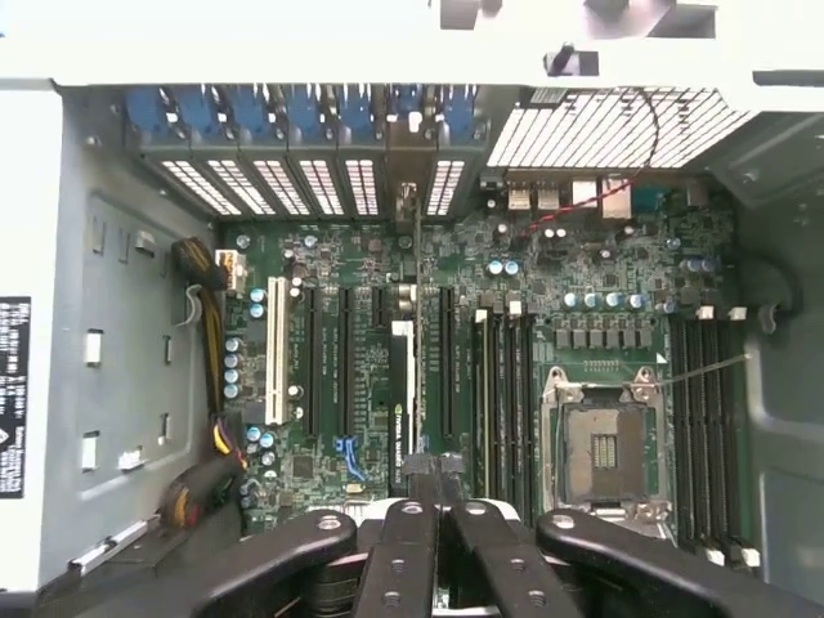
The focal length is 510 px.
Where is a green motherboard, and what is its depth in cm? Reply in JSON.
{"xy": [531, 327], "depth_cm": 30.3}
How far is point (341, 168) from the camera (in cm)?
23.0
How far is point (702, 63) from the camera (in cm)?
17.1
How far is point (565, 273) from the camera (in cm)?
31.5
